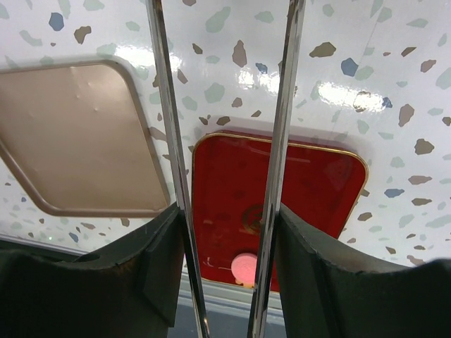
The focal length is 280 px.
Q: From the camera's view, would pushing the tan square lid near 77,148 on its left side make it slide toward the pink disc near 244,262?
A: yes
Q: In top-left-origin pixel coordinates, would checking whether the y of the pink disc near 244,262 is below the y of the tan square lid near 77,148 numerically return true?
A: no
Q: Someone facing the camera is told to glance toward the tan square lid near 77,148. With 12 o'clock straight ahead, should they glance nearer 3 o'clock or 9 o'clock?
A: 3 o'clock
